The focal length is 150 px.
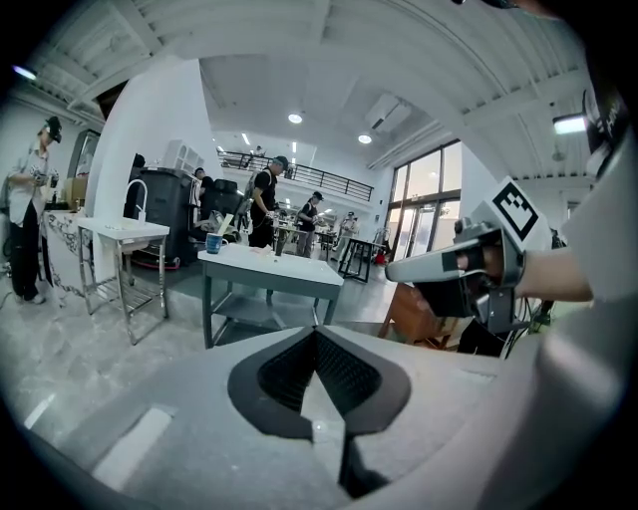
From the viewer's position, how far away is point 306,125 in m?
5.040

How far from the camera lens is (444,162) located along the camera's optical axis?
344.7cm

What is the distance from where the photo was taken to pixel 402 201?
5.222 metres

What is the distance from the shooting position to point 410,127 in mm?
3906

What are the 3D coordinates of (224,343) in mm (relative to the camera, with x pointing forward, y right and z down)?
(808, -610, 590)

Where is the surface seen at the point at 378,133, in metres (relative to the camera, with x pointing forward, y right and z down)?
(4.900, 2.425, -4.825)

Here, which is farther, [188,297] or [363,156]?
[363,156]

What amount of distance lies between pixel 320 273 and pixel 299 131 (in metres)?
6.964

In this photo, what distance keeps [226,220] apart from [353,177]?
23.299ft

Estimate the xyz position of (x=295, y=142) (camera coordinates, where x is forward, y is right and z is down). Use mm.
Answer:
(5859, -1014, -4982)

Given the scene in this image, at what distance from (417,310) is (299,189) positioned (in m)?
6.474

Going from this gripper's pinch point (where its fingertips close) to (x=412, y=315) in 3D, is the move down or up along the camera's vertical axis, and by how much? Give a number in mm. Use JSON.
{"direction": "down", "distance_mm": 429}

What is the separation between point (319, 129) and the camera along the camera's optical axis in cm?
521.5

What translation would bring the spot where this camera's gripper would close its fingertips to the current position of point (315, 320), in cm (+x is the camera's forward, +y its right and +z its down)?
(82.2, -2.5, 38.4)

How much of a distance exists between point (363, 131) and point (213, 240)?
22.820ft

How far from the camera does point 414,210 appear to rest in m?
4.635

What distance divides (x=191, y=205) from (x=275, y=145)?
6394 millimetres

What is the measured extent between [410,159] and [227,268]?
22.954 feet

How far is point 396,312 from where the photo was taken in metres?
1.189

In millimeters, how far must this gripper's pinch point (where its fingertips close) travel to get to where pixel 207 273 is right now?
742

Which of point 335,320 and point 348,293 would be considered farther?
point 348,293

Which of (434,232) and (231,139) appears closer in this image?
(434,232)

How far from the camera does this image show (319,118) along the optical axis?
4.716m

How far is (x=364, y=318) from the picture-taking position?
58.23 inches

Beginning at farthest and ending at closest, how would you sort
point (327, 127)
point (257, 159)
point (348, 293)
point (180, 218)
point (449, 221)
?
point (257, 159)
point (327, 127)
point (449, 221)
point (348, 293)
point (180, 218)

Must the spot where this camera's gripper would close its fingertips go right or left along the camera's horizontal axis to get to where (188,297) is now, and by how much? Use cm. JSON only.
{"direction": "left", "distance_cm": 103.4}

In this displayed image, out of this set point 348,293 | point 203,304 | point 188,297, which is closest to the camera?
point 203,304
